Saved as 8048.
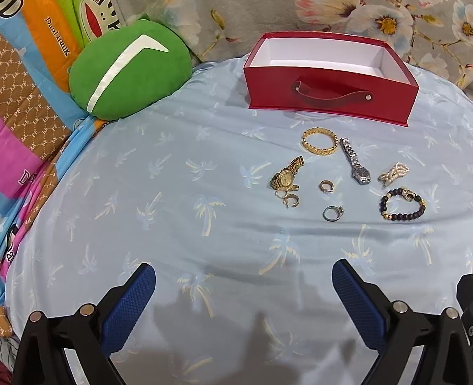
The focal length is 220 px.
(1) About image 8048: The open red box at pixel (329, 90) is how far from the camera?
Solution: It's about 32.5 centimeters away.
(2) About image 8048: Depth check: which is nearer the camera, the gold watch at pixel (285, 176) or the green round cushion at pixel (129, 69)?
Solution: That's the gold watch.
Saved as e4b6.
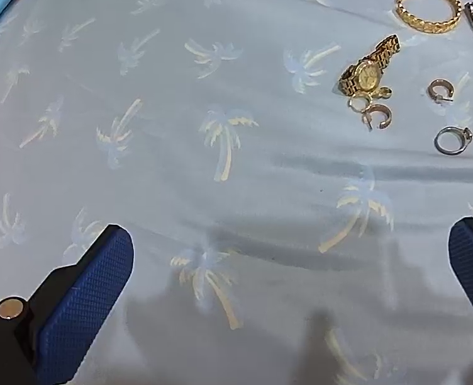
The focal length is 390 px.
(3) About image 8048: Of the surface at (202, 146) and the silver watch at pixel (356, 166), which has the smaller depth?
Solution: The silver watch at pixel (356, 166) sits closer.
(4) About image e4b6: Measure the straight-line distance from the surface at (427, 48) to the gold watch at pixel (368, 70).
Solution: Roughly 5.9 centimeters.
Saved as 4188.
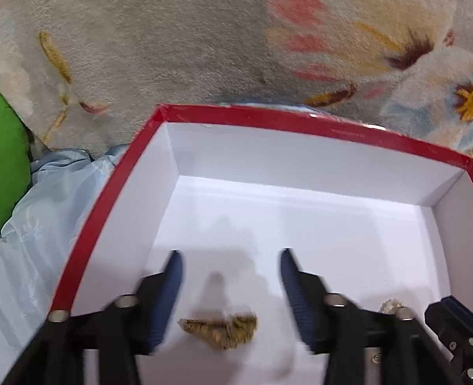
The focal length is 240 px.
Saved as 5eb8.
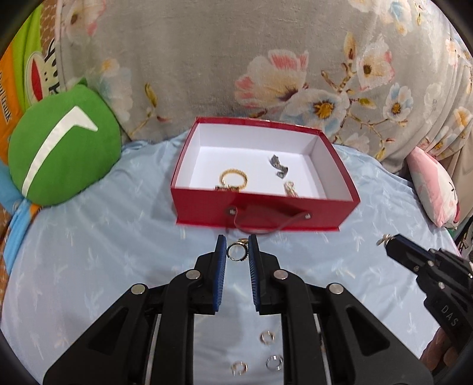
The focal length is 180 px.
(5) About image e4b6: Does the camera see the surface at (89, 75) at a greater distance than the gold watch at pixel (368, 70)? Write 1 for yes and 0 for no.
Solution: 1
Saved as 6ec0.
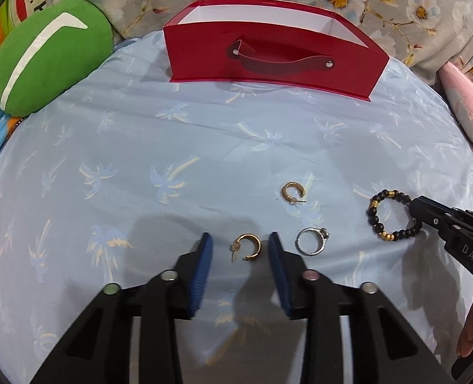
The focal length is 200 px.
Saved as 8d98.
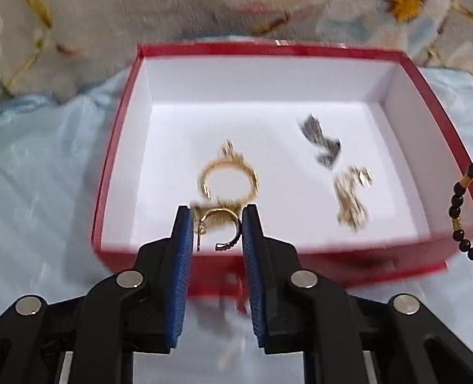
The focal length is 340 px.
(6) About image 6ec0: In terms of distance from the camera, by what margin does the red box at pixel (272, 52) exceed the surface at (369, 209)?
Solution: Roughly 6.9 centimeters.
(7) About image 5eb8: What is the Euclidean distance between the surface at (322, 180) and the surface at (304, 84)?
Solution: ~25.5 centimeters
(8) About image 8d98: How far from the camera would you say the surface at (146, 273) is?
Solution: About 9.0 centimeters.
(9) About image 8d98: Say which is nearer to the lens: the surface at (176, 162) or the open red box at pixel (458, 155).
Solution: The open red box at pixel (458, 155), I think.
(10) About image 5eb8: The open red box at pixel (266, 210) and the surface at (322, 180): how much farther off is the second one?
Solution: 13.7 centimeters, approximately.
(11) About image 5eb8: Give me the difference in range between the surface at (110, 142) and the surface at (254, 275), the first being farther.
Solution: About 30.0 centimeters further away.
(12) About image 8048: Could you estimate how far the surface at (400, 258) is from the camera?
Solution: Roughly 17.7 centimeters from the viewpoint.
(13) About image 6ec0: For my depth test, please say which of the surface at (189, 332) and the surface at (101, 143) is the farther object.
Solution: The surface at (101, 143).
